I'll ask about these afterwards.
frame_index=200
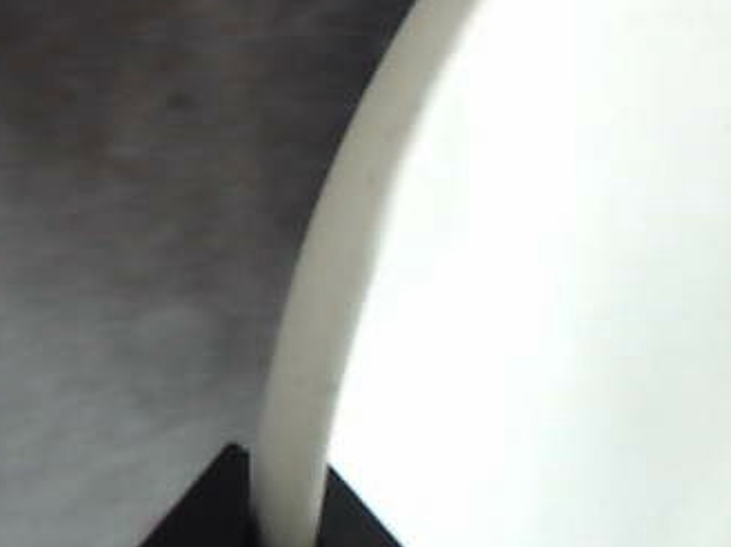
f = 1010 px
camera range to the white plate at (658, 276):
181 mm
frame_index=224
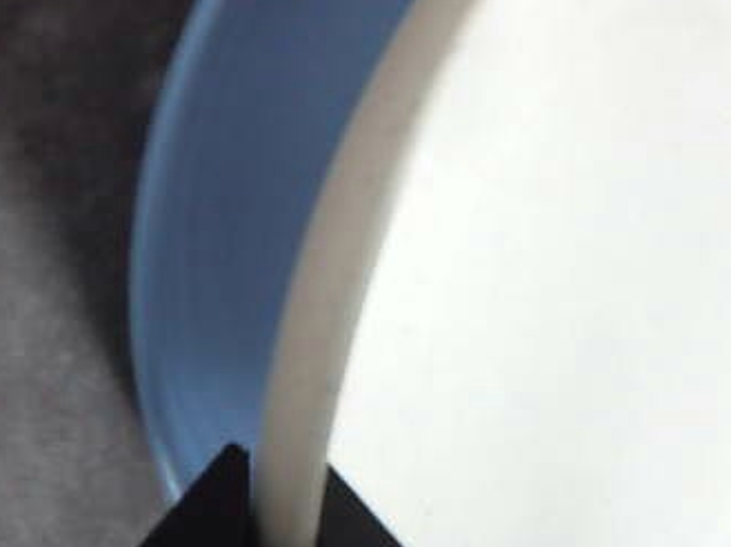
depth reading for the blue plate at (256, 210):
193 mm
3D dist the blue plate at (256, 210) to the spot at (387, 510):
76 mm
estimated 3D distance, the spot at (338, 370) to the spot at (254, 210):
109 mm
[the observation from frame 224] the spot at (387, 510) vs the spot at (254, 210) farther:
the spot at (254, 210)
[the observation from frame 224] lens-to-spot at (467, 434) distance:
146 mm
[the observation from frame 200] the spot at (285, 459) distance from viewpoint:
91 mm
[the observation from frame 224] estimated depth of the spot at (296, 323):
92 mm
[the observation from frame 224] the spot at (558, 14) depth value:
129 mm
